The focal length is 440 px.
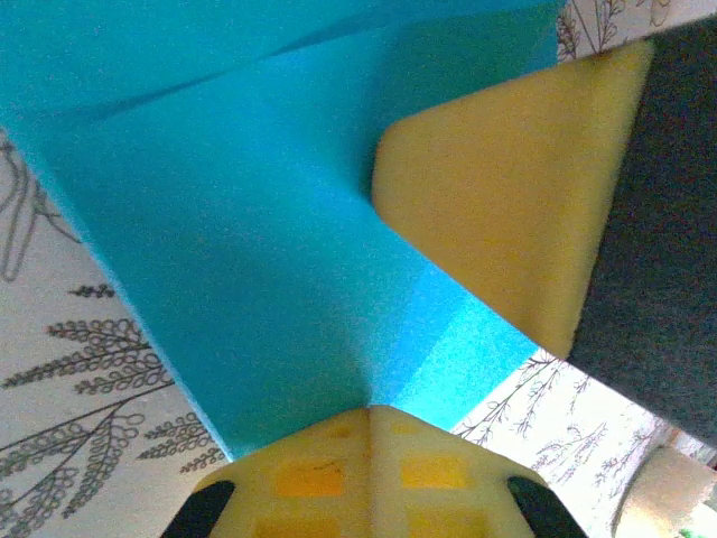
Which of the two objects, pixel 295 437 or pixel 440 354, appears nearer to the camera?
pixel 295 437

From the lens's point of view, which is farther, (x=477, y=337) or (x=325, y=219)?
(x=477, y=337)

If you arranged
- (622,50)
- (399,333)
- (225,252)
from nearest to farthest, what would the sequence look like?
1. (622,50)
2. (225,252)
3. (399,333)

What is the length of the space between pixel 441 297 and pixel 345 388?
2.8cm

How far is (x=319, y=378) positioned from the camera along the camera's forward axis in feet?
0.272

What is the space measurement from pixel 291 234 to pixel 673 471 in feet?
0.866

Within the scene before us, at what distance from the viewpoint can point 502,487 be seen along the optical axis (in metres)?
0.060

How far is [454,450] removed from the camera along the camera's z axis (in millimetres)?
72

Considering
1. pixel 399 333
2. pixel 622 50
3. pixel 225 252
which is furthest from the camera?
pixel 399 333

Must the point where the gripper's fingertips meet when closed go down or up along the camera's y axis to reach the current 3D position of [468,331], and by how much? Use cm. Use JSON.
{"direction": "up", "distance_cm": 2.0}

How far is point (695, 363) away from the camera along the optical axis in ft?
0.145

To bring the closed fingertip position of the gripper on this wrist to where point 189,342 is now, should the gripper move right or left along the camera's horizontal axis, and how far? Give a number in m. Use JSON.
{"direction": "left", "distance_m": 0.028}

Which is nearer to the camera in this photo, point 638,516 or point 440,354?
point 440,354

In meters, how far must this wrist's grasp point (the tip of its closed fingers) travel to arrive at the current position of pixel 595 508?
0.184

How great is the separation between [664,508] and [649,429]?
3.9 centimetres

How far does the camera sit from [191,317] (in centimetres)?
6.4

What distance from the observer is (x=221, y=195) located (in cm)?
6.1

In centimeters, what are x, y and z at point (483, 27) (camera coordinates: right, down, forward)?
(2.2, -4.4, 7.9)

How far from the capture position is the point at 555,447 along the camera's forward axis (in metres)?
0.160

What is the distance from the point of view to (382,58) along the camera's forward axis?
0.069 meters

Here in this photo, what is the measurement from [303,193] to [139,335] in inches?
1.25

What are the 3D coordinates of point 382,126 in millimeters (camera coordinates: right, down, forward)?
(3, -24, 73)

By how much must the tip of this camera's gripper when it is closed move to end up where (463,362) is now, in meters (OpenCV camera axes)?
(0.023, -0.011, 0.014)

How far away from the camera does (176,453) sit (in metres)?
0.071

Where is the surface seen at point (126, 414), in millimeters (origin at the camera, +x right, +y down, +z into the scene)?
(-35, 21, 64)
